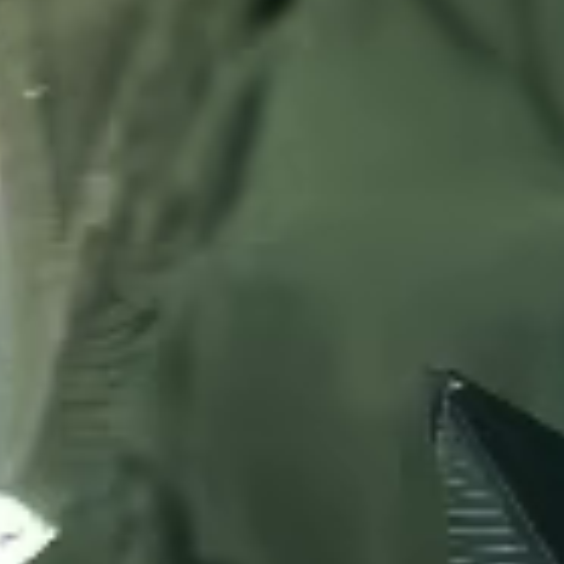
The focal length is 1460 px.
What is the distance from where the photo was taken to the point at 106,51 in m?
0.30

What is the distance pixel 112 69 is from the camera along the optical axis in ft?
0.99

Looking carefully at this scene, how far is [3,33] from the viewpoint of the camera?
0.30 meters

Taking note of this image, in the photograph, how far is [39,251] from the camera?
12.30 inches

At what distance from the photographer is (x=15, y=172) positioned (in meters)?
0.31

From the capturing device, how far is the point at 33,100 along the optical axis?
30.1 centimetres
